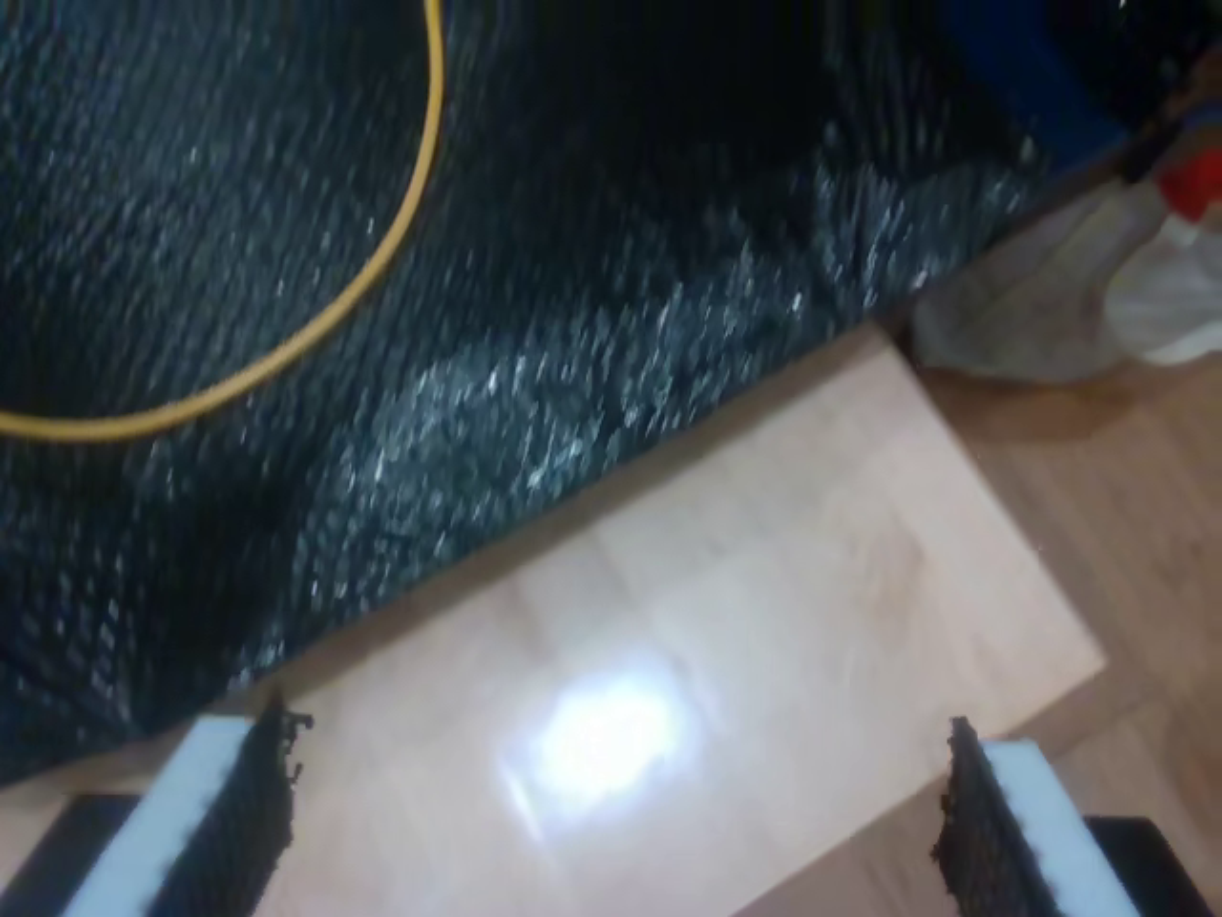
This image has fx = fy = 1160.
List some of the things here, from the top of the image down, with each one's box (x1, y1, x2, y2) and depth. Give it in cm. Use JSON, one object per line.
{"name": "yellow cable", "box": [0, 0, 445, 443], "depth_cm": 46.9}
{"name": "black plastic sheet", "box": [0, 0, 1039, 781], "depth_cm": 51.5}
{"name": "blue object", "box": [939, 0, 1128, 174], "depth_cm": 59.2}
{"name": "black plastic sheet", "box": [1043, 0, 1222, 132], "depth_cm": 57.1}

